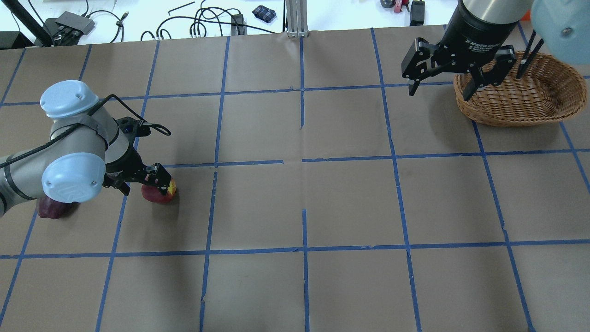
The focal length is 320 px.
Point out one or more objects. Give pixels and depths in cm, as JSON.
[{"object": "black monitor stand", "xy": [8, 39], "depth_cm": 116.8}, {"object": "grey usb hub", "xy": [67, 29], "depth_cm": 122.8}, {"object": "aluminium frame post", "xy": [297, 18], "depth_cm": 99.9}]
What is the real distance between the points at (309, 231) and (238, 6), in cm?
94.7
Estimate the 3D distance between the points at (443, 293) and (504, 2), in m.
0.61
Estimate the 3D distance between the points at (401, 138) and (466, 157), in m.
0.17
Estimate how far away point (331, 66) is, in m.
1.01
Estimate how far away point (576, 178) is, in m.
0.83
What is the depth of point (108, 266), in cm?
79.7
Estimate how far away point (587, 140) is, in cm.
86.6
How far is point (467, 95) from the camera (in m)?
0.54
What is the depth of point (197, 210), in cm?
83.8
